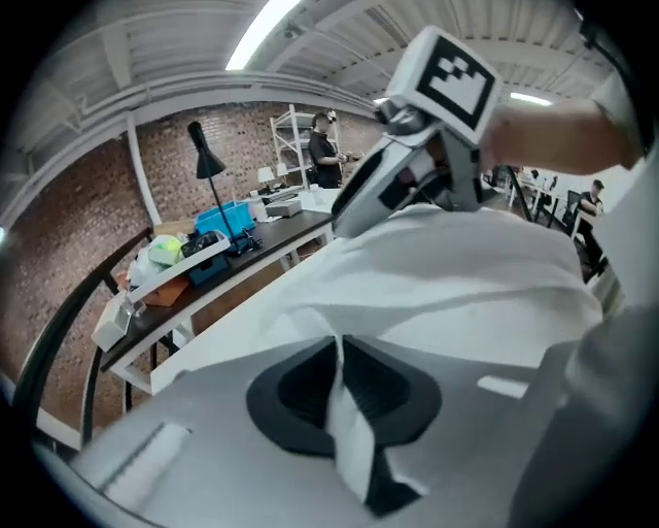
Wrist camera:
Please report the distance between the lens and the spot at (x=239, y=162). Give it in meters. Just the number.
2.004
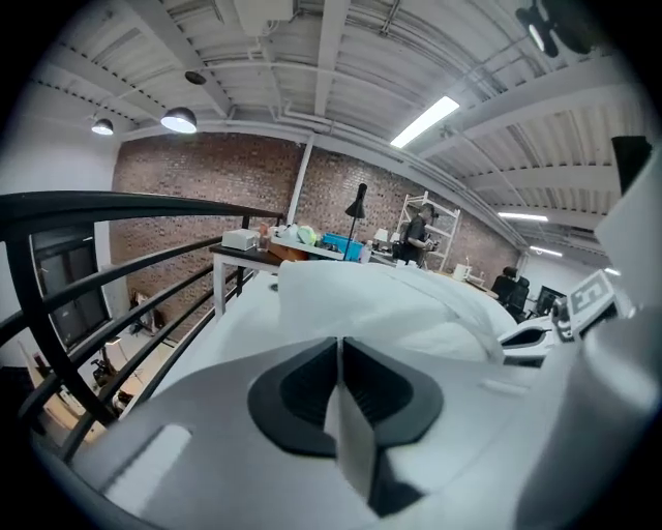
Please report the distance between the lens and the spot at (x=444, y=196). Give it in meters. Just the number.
3.086
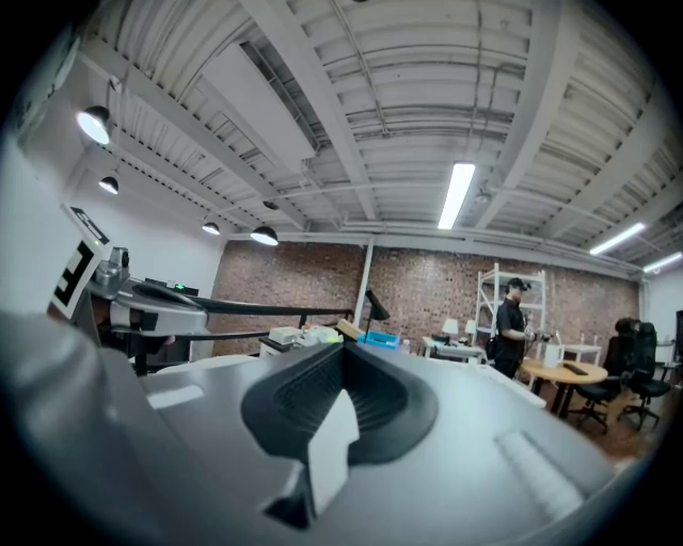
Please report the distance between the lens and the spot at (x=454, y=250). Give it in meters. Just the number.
2.691
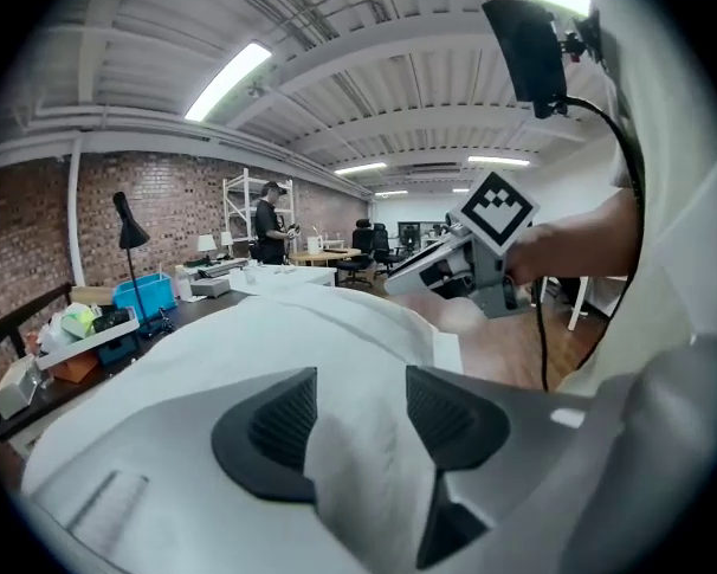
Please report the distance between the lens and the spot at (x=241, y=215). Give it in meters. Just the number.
2.168
